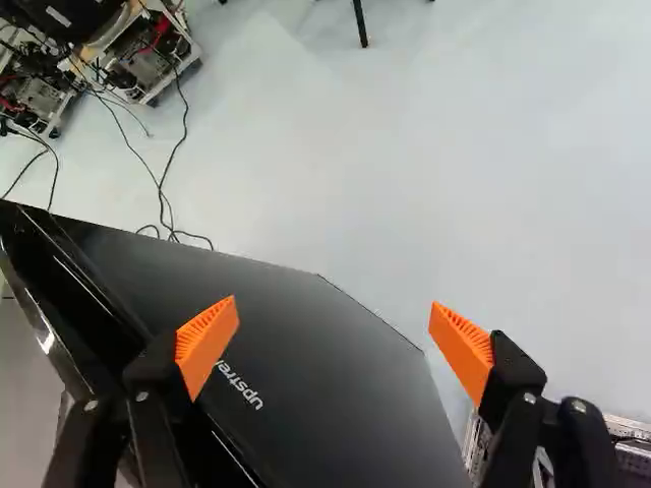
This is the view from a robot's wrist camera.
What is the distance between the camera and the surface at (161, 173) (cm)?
127.2 centimetres
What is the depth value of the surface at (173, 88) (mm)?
1353 millimetres
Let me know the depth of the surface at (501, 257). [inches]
31.2 inches
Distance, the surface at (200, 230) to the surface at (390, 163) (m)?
0.900 metres
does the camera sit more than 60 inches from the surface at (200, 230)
no
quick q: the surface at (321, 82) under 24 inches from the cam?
no
